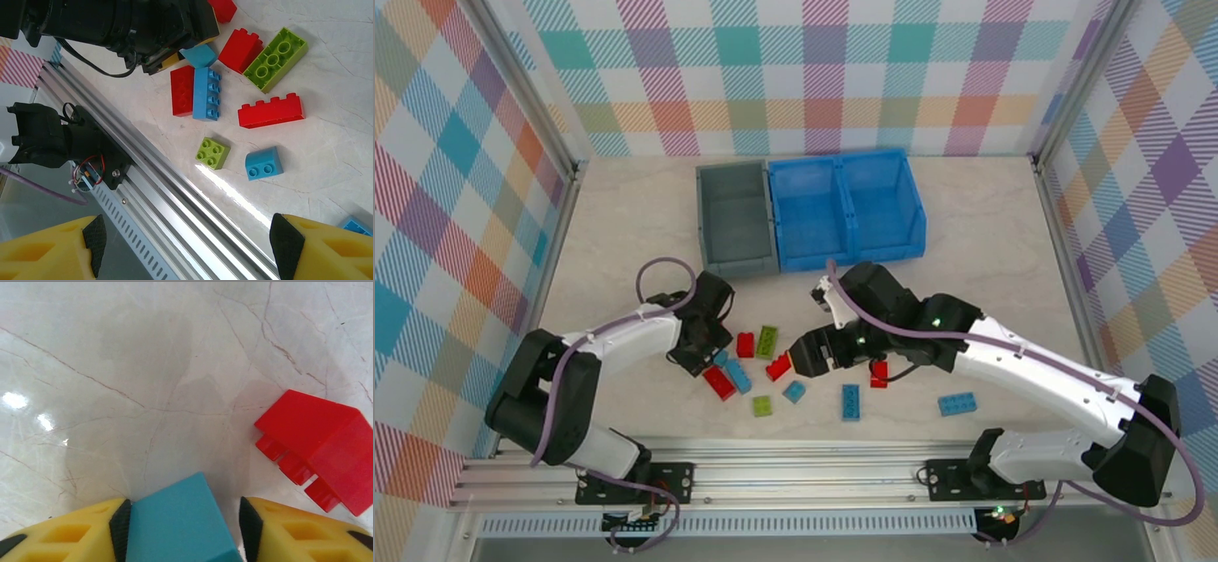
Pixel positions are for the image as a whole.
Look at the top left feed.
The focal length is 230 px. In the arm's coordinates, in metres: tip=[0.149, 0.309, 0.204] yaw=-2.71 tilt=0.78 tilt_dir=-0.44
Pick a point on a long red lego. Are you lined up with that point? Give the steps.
Long red lego: pixel (271, 110)
Spot straight below the gripper: (279, 187)
Offset right in the picture: about 0.002 m
Offset up in the picture: about 0.081 m
Picture right, in the arm's axes = (cos(yaw), sin(yaw)) = (cos(-2.71), sin(-2.71)) = (-0.908, -0.418)
Picture up, in the arm's axes = (-sin(yaw), cos(yaw)) = (0.418, -0.908)
Move = offset right * picture right + offset up * picture up = 0.002 * (-0.908, -0.418) + 0.081 * (0.418, -0.908) = (0.032, -0.074) m
New position = tip + move = (0.149, 0.309) + (0.032, -0.074) = (0.181, 0.235) m
Length of the move = sqrt(0.032^2 + (-0.074)^2) = 0.081 m
Lined up (within 0.02 m)? 0.081 >= 0.02, so no
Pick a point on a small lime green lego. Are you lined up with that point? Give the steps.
Small lime green lego: pixel (213, 153)
Spot straight below the gripper: (279, 187)
Offset right in the picture: about -0.070 m
Offset up in the picture: about 0.041 m
Picture right, in the arm's axes = (cos(yaw), sin(yaw)) = (cos(-2.71), sin(-2.71)) = (-0.908, -0.418)
Picture up, in the arm's axes = (-sin(yaw), cos(yaw)) = (0.418, -0.908)
Move = offset right * picture right + offset up * picture up = -0.070 * (-0.908, -0.418) + 0.041 * (0.418, -0.908) = (0.081, -0.008) m
New position = tip + move = (0.149, 0.309) + (0.081, -0.008) = (0.230, 0.301) m
Length of the move = sqrt(0.081^2 + (-0.008)^2) = 0.081 m
Lined up (within 0.02 m)? 0.081 >= 0.02, so no
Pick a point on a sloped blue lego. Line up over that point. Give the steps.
Sloped blue lego: pixel (263, 163)
Spot straight below the gripper: (279, 187)
Offset right in the picture: about -0.009 m
Offset up in the picture: about 0.027 m
Picture right, in the arm's axes = (cos(yaw), sin(yaw)) = (cos(-2.71), sin(-2.71)) = (-0.908, -0.418)
Picture up, in the arm's axes = (-sin(yaw), cos(yaw)) = (0.418, -0.908)
Move = offset right * picture right + offset up * picture up = -0.009 * (-0.908, -0.418) + 0.027 * (0.418, -0.908) = (0.019, -0.021) m
New position = tip + move = (0.149, 0.309) + (0.019, -0.021) = (0.168, 0.288) m
Length of the move = sqrt(0.019^2 + (-0.021)^2) = 0.028 m
Lined up to begin with (within 0.02 m)? 0.028 >= 0.02, so no
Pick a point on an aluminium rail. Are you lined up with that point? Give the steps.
Aluminium rail: pixel (175, 198)
Spot straight below the gripper: (279, 187)
Offset right in the picture: about -0.146 m
Offset up in the picture: about -0.021 m
Picture right, in the arm's axes = (cos(yaw), sin(yaw)) = (cos(-2.71), sin(-2.71)) = (-0.908, -0.418)
Picture up, in the arm's axes = (-sin(yaw), cos(yaw)) = (0.418, -0.908)
Move = offset right * picture right + offset up * picture up = -0.146 * (-0.908, -0.418) + (-0.021) * (0.418, -0.908) = (0.124, 0.080) m
New position = tip + move = (0.149, 0.309) + (0.124, 0.080) = (0.273, 0.389) m
Length of the move = sqrt(0.124^2 + 0.080^2) = 0.148 m
Lined up (within 0.02 m)? 0.148 >= 0.02, so no
